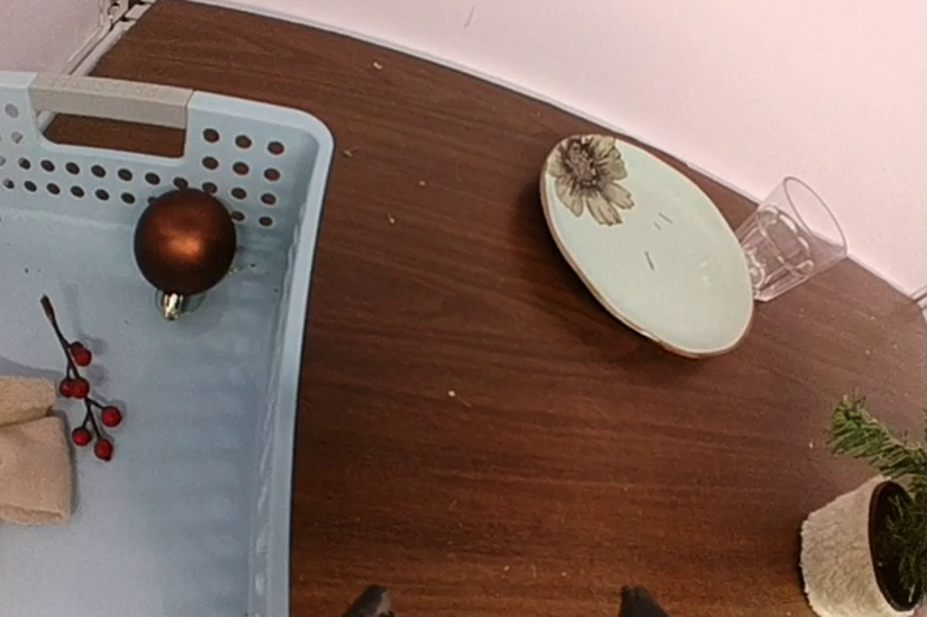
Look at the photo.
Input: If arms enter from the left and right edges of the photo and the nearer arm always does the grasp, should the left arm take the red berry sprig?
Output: yes
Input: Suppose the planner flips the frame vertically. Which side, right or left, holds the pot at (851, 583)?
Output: right
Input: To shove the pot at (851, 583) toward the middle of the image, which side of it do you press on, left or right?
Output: right
